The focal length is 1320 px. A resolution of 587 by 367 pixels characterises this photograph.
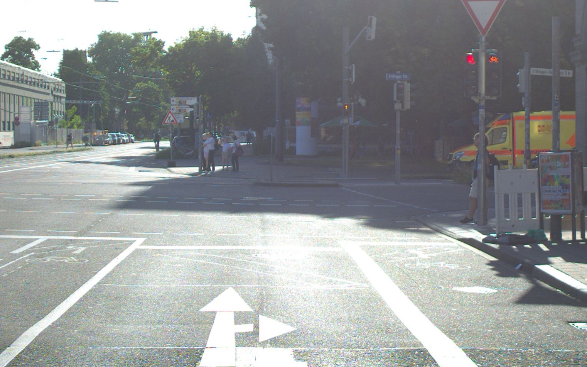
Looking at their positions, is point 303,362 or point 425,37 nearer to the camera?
point 303,362

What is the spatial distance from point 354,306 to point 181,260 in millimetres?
4529

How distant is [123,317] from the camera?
11.5 meters

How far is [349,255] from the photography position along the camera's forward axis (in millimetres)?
17930

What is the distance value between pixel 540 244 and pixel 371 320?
7.58m

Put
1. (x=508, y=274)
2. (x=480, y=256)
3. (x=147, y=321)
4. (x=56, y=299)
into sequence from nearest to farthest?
1. (x=147, y=321)
2. (x=56, y=299)
3. (x=508, y=274)
4. (x=480, y=256)

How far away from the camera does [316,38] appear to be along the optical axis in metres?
61.7

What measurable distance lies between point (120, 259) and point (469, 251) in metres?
5.43

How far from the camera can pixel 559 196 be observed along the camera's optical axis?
19153mm

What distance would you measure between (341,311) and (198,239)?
28.0 feet

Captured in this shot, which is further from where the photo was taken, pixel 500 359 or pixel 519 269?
pixel 519 269

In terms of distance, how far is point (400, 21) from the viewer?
5830 cm

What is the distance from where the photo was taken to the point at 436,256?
18.3 meters

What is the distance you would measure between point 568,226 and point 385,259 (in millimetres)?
3153

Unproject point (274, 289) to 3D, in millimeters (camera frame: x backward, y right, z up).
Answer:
(-13640, -191, -1085)

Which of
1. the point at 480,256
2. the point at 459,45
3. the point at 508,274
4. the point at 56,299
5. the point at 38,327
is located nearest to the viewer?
the point at 38,327

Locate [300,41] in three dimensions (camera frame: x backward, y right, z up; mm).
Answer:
(-63815, 325, 6802)

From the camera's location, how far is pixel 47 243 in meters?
19.1

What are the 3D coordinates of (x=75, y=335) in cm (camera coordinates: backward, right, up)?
(-1002, -166, -115)

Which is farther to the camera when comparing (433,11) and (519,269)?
(433,11)

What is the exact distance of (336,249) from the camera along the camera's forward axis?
1897 centimetres

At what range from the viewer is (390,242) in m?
20.8

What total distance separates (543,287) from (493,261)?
3120 mm
